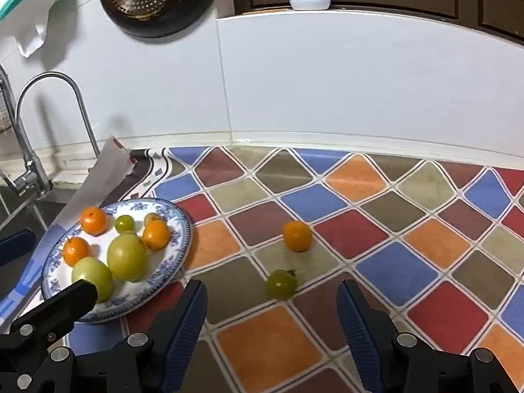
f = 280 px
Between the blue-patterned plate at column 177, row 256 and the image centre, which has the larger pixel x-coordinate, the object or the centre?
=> The centre.
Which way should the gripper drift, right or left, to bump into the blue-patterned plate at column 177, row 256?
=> Left.
